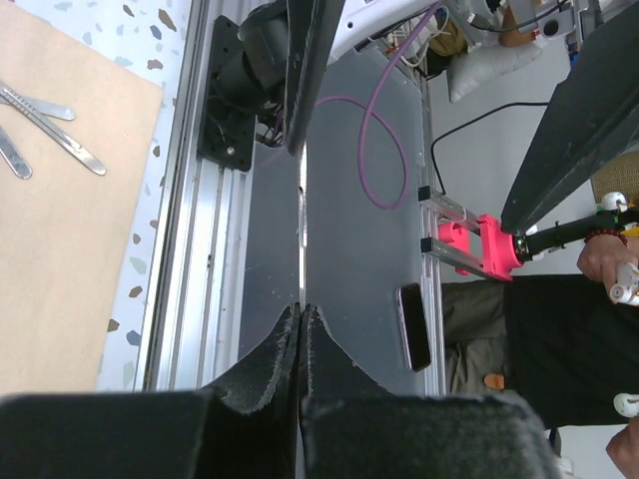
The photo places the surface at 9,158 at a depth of 0.309 m.
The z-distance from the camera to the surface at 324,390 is 0.072 m.
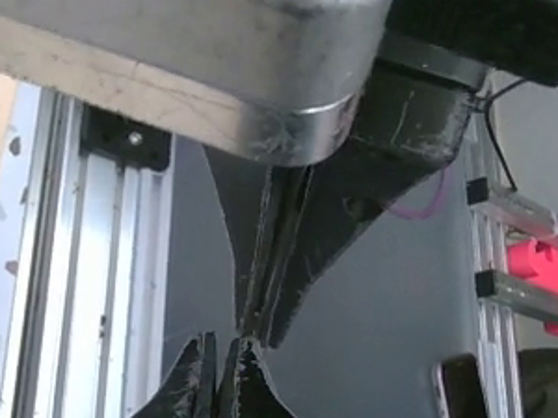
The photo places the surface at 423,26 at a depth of 0.122 m.
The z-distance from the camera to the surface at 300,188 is 0.160 m.
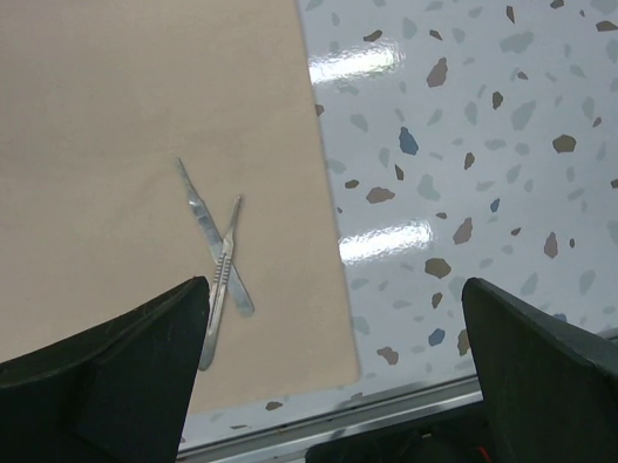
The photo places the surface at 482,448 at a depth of 0.376 m.
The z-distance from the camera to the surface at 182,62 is 0.318 m.
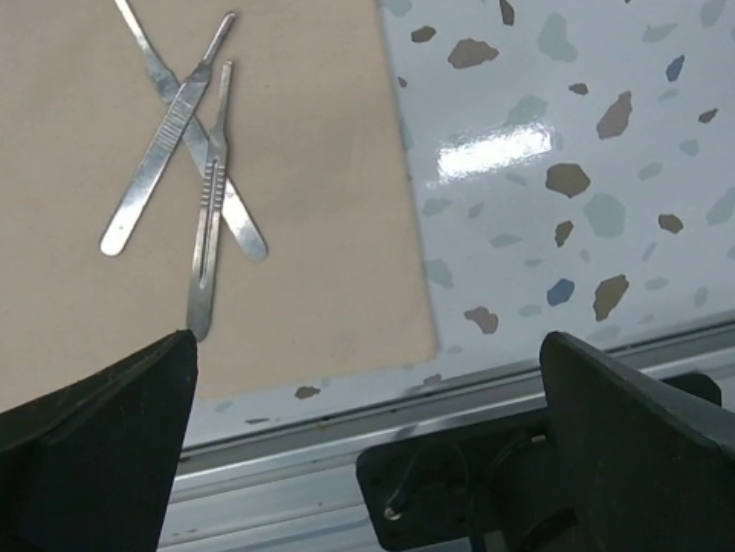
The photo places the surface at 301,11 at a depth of 0.248 m.
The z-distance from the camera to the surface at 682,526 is 0.083 m.
